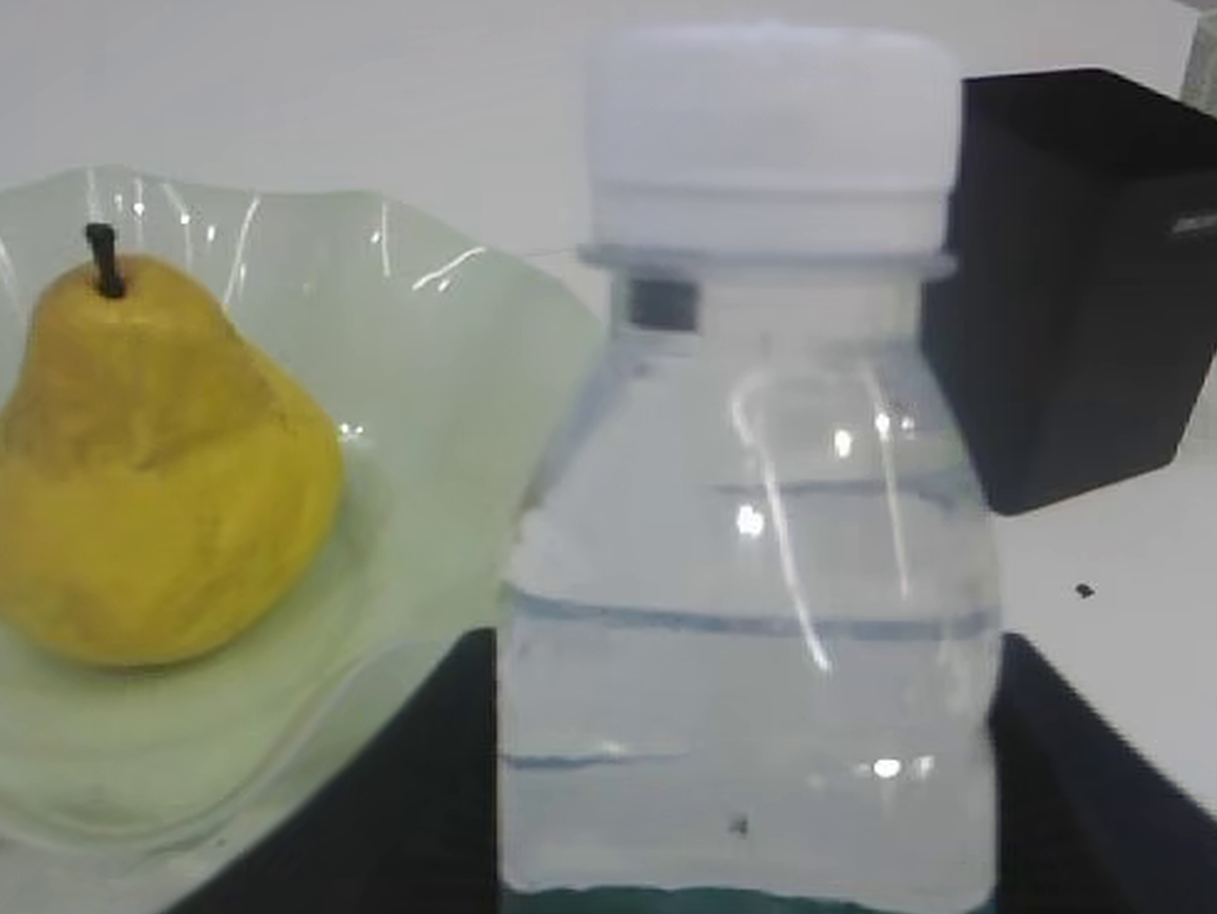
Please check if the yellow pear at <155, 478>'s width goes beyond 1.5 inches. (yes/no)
yes
